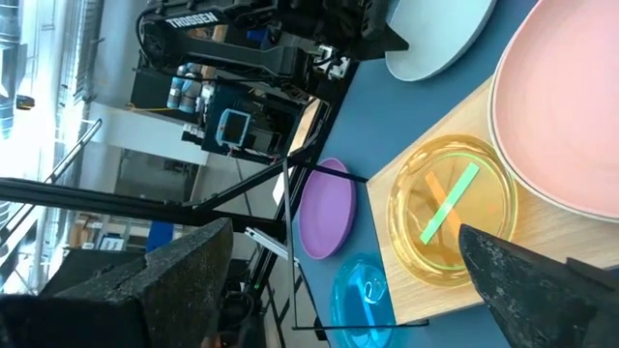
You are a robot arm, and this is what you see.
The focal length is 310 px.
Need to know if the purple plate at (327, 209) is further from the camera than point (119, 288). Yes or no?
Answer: yes
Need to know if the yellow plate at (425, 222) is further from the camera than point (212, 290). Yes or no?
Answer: yes
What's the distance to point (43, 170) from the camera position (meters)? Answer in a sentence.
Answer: Relative to the camera, point (43, 170) sits at a depth of 3.836 m.
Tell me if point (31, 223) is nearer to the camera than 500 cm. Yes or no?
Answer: yes
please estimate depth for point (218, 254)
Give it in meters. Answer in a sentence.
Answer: The range from the camera to point (218, 254) is 0.095 m.
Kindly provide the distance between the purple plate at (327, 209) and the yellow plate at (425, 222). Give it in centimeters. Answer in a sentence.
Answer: The purple plate at (327, 209) and the yellow plate at (425, 222) are 28.4 cm apart.
